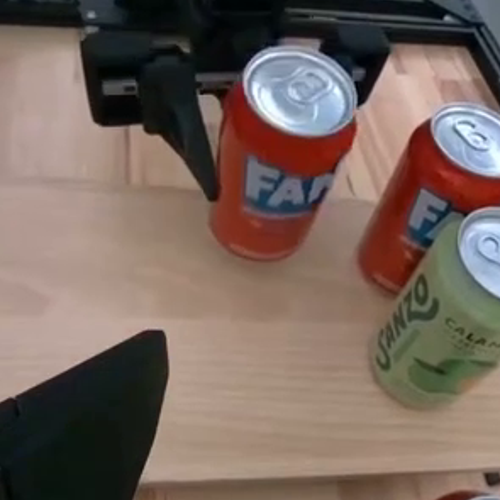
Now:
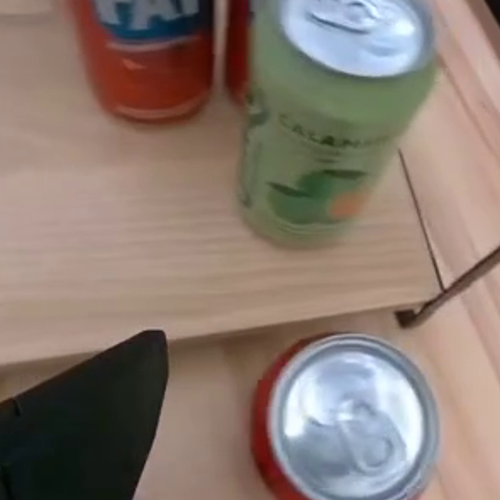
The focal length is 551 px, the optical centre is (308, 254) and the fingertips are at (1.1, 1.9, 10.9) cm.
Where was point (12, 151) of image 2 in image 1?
[187, 298]
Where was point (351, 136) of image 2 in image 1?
[496, 340]
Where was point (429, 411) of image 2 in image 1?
out of view
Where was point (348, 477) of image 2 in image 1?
out of view
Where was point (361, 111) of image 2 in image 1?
out of view
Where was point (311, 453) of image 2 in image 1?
out of view
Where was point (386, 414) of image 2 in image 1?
out of view
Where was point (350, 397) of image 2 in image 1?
out of view
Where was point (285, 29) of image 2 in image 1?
[463, 260]
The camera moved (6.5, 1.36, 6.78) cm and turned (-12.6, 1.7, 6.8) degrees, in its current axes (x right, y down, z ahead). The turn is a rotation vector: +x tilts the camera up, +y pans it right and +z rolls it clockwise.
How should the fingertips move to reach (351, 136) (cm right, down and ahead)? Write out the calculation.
Same point in image 1: (496, 340)
Lens distortion: small
Without the rotation = (496, 340) rotated by (12.6, -1.7, -6.8) degrees = (478, 197)
Disparity in x = 478 - 351 = 127 px
Pixels from centre = 478 - 308 = 170 px
Depth = (focal length * move right - pixels from centre * move ahead) / disparity = (551 * 6.5 - 170 * 6.78) / 127 = (3581.5 - 1152.6) / 127 = 2428.9 / 127 = 19.1 cm
Right of the camera = (x - centre x) * depth / focal length = (351 - 308) * 19.1 / 551 = 1.5 cm
Down from the camera = (y - centre y) * depth / focal length = (136 - 254) * 19.1 / 551 = -4.1 cm
Offset = (right, down, depth) - fingertips = (1.5, -4.1, 19.1) - (1.1, 1.9, 10.9) = (0.4, -6.0, 8.2) cm
Between the fingers? no
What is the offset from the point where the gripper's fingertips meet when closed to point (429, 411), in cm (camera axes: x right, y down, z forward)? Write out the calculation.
Same point in image 1: out of view, so can't triangulate
Depth by eye: about 17.2 cm
Right of the camera = (x - centre x) * depth / focal length = (429 - 308) * 17.2 / 551 = 3.8 cm
Down from the camera = (y - centre y) * depth / focal length = (411 - 254) * 17.2 / 551 = 4.9 cm
Offset = (right, down, depth) - fingertips = (3.8, 4.9, 17.2) - (1.1, 1.9, 10.9) = (2.7, 3.0, 6.3) cm
Between the fingers? no
